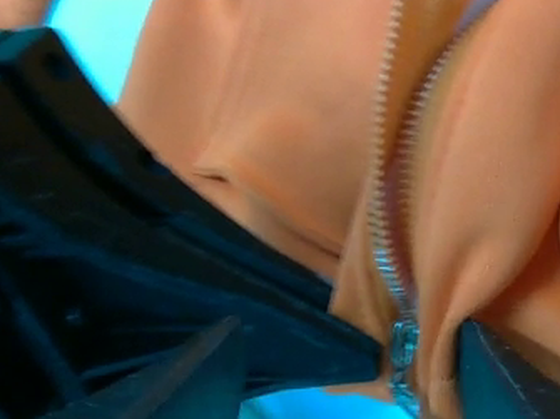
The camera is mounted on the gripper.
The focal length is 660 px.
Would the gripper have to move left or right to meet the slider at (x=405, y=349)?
right
